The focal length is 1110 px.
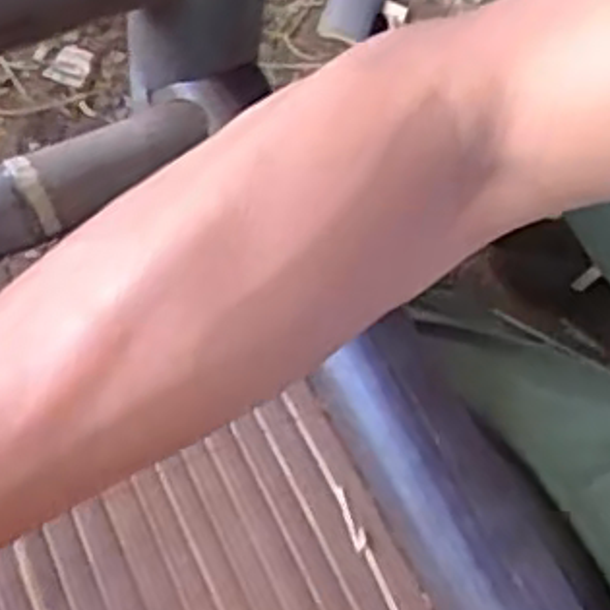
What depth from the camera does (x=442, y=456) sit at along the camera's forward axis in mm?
514

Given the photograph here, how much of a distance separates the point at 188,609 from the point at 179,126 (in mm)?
243

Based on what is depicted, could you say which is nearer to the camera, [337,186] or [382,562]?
[337,186]

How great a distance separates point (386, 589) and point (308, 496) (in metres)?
0.05

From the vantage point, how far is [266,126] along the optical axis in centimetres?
30.4

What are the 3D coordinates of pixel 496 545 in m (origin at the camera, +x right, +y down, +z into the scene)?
(0.082, 0.103, 0.505)

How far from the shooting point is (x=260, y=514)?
50.8 cm

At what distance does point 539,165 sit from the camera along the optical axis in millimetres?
301

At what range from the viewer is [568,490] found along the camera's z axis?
548mm

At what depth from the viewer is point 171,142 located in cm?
57.8

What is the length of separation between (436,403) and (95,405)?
278 mm

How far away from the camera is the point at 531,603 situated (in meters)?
0.49

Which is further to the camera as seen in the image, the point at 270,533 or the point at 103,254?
the point at 270,533

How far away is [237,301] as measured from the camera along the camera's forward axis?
0.963 feet

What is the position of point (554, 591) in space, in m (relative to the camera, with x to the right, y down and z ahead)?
(0.105, 0.120, 0.501)

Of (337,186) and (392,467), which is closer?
(337,186)

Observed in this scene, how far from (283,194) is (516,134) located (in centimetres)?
6.2

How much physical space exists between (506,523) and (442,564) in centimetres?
3.4

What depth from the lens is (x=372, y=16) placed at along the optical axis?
3.353 ft

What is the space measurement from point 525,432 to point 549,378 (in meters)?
0.05

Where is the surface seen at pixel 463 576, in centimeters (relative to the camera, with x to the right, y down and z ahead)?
(6.7, 11.6, 50.3)
